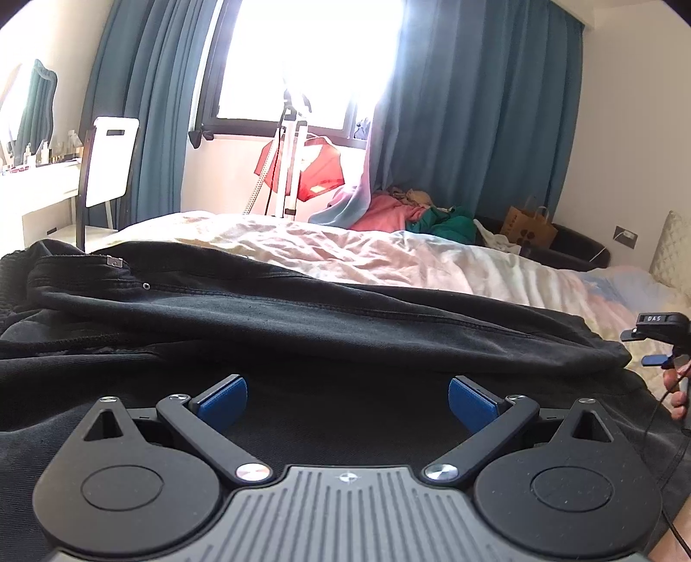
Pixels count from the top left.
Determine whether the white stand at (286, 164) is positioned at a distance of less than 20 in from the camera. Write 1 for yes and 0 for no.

0

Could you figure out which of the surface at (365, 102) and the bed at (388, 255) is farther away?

The farther one is the surface at (365, 102).

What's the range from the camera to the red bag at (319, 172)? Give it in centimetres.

It's 134.2 cm away.

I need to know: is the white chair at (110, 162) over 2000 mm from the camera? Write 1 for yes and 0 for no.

0

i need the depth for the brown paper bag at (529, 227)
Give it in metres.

It's 1.621 m away.

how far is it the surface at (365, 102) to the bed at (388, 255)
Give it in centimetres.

That's roughly 146.0 cm.

